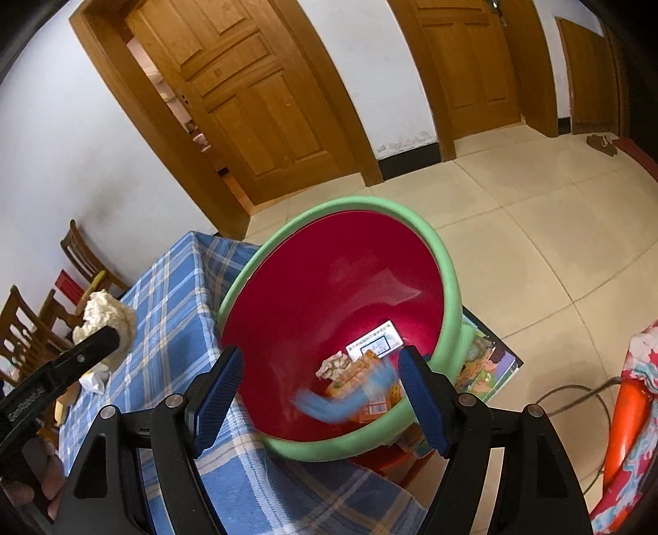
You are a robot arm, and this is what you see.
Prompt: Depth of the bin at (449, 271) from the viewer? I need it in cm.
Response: 16.4 cm

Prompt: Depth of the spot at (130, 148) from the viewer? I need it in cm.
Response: 93.4 cm

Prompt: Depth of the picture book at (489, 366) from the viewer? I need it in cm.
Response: 32.2 cm

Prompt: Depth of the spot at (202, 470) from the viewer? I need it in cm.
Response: 12.7 cm

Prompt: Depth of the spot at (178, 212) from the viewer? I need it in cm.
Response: 129.6 cm

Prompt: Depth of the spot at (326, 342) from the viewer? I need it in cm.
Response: 41.6 cm

